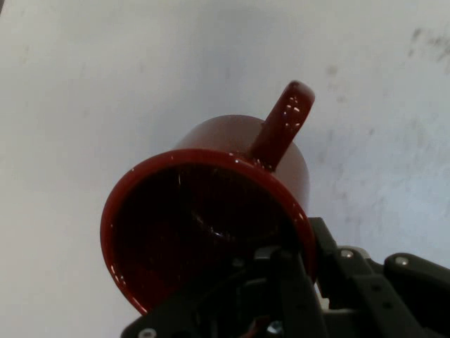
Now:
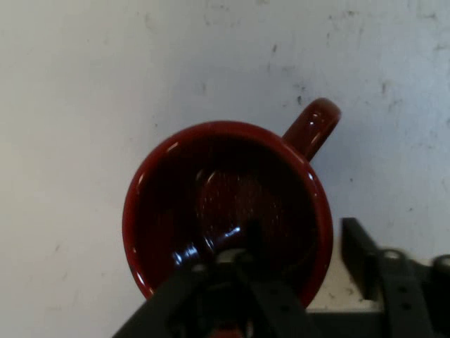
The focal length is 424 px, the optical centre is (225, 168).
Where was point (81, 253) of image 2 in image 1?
out of view
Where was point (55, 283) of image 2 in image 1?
out of view
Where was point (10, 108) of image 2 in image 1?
out of view
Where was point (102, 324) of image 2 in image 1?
out of view
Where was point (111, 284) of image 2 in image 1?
out of view
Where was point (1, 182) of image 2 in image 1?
out of view
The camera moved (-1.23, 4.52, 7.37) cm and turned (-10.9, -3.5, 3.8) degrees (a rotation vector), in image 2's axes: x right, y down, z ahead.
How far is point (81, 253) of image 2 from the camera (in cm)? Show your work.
Match in image 1: out of view, so can't triangulate
Estimated depth ≈ 31.2 cm
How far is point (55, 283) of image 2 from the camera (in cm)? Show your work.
Match in image 1: out of view, so can't triangulate
Estimated depth ≈ 31.9 cm
